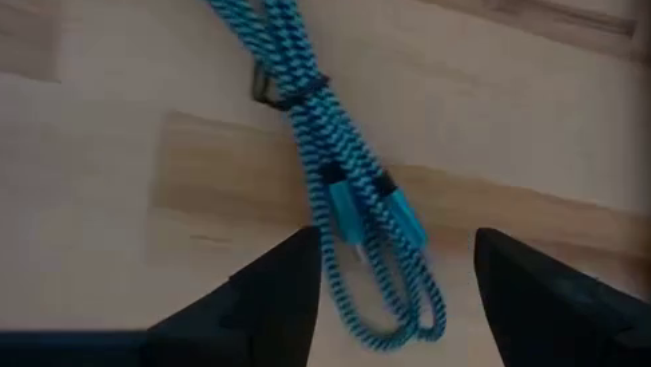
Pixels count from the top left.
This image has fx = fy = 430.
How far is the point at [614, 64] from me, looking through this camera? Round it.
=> About 12 cm from the camera.
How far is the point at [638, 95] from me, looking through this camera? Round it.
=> About 12 cm from the camera.
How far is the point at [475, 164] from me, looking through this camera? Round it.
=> About 12 cm from the camera.
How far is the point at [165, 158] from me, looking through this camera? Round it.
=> About 13 cm from the camera.
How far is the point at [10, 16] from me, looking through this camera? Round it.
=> About 12 cm from the camera.
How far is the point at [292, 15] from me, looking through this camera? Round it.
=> About 11 cm from the camera.
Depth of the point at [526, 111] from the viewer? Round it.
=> The camera is 12 cm from the point at [526, 111].
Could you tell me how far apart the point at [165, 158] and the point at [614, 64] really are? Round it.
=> They're about 13 cm apart.
